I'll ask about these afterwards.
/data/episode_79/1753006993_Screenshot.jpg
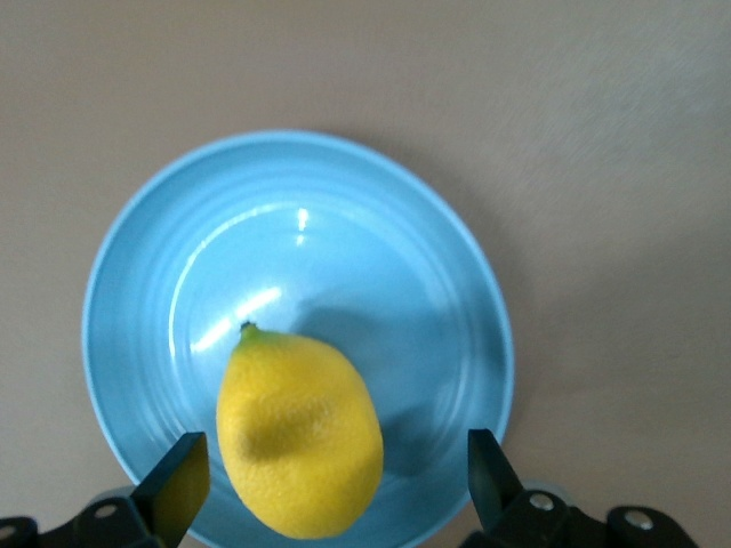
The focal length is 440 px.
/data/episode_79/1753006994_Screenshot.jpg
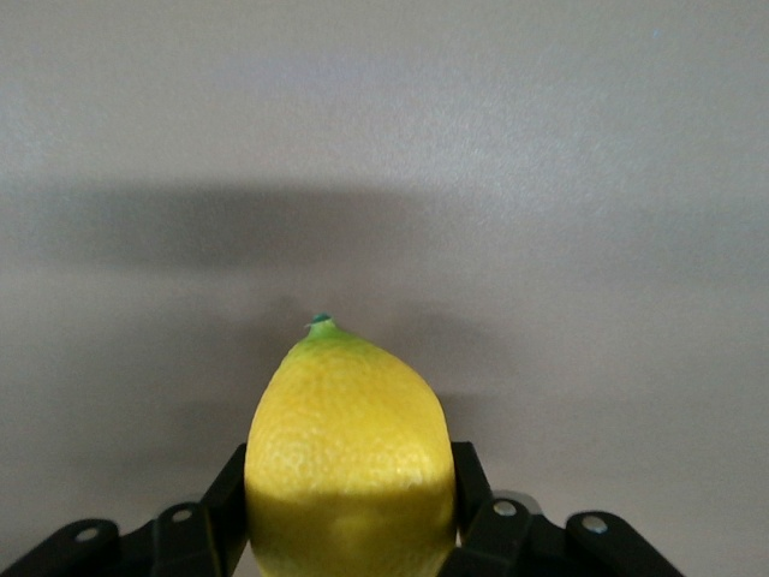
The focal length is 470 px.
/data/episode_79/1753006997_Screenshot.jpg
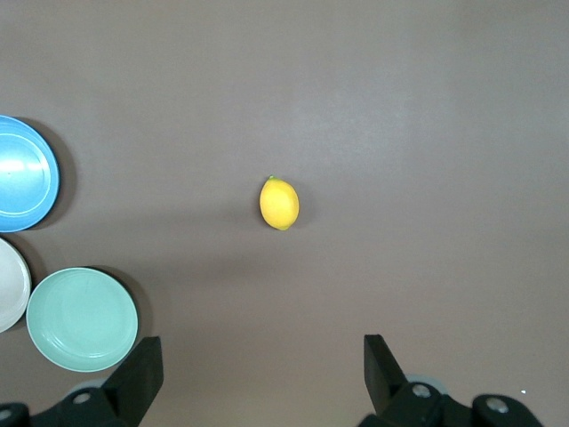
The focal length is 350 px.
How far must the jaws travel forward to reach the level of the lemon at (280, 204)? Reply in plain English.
Something like 39.8cm.

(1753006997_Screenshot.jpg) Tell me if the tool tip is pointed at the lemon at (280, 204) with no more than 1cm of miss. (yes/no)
No

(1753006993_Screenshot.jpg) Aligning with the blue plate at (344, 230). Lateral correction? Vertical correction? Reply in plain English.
0.1cm right and 7.6cm up in the gripper's own frame.

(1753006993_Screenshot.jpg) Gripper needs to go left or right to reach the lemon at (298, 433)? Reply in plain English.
That's left.

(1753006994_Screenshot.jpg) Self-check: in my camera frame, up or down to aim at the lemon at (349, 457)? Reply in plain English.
Needs to go up.

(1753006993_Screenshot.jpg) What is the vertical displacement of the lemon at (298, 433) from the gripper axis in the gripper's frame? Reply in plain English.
0.5cm up relative to the gripper axis.

